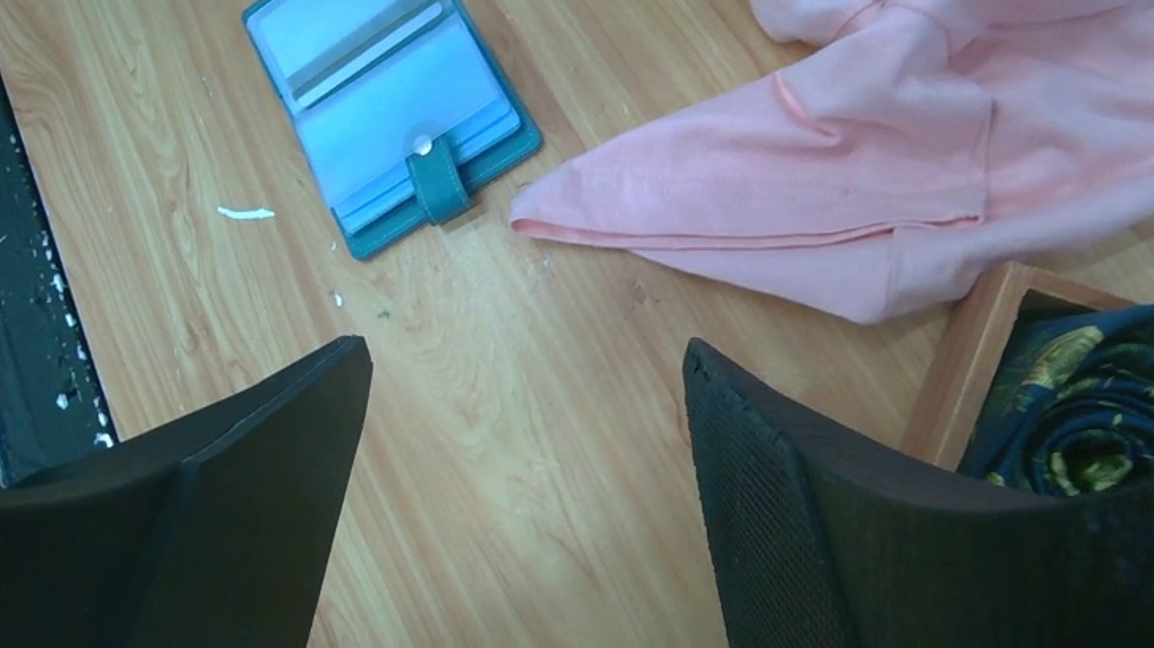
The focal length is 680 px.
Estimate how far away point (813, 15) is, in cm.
25.9
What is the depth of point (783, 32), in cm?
27.6
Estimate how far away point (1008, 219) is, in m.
0.231
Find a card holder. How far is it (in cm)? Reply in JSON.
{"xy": [414, 125], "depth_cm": 30.8}
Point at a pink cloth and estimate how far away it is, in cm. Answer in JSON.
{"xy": [993, 124], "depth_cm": 24.2}
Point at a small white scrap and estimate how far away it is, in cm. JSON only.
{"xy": [259, 213], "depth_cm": 34.0}
